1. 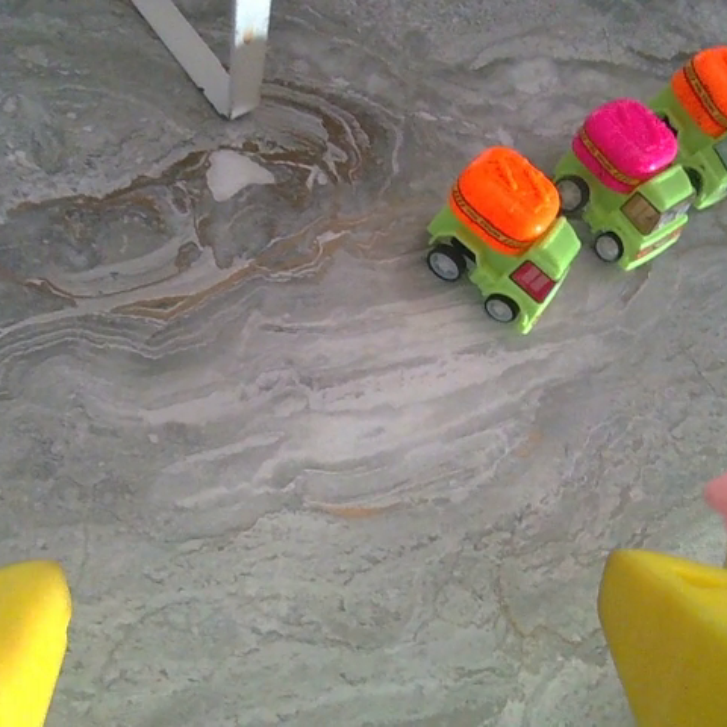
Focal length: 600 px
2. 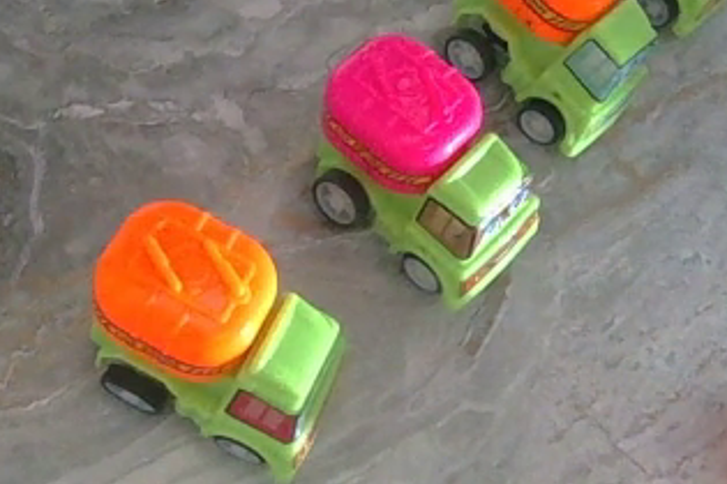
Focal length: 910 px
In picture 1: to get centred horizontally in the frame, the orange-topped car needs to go left.
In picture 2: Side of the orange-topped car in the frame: left.
